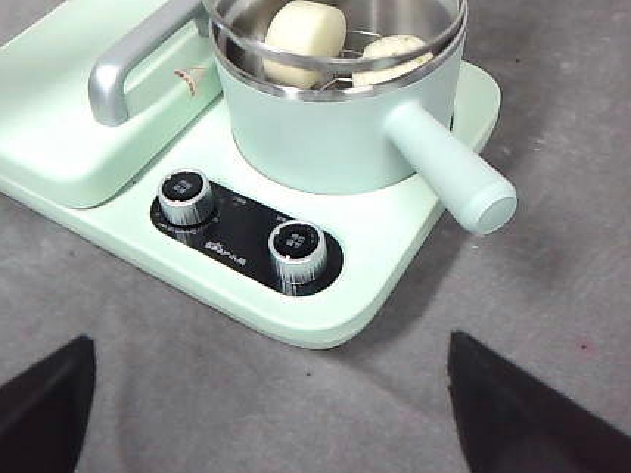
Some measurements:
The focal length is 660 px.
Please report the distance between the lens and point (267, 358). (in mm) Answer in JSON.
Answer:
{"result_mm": 416}
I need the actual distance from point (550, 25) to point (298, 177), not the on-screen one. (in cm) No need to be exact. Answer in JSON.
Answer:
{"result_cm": 32}
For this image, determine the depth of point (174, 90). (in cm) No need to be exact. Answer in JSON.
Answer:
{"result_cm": 45}
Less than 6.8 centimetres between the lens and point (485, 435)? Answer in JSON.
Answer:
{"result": false}
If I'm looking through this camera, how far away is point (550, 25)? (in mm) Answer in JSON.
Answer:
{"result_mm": 598}
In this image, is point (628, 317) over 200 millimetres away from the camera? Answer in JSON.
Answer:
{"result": true}
